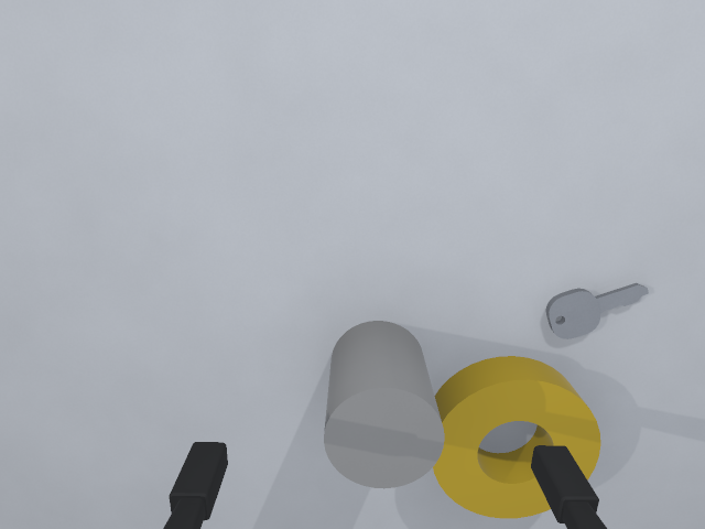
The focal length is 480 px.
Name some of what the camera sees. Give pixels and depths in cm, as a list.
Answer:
- key (586, 309): 19.6 cm
- cylinder (381, 408): 15.6 cm

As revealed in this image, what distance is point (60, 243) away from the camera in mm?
192

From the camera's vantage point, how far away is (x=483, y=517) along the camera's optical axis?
0.235m

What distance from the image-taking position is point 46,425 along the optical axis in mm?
220

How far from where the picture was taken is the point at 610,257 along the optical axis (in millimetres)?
193

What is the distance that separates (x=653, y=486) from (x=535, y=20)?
8.55 inches

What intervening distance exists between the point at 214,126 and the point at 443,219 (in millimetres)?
94

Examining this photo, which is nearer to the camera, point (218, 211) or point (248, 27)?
point (248, 27)

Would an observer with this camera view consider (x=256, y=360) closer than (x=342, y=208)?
No

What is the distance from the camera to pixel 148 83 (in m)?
0.173

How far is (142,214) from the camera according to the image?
18.8 centimetres

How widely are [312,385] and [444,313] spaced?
0.067 metres

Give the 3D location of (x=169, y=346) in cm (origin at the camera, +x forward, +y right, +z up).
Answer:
(20.7, -7.9, -3.6)

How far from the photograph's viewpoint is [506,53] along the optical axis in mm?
169

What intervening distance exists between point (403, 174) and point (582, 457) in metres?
0.140

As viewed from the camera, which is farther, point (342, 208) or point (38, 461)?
point (38, 461)

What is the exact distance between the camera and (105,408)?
8.53 inches

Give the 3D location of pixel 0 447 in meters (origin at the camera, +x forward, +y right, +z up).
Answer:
(0.224, -0.165, -0.086)
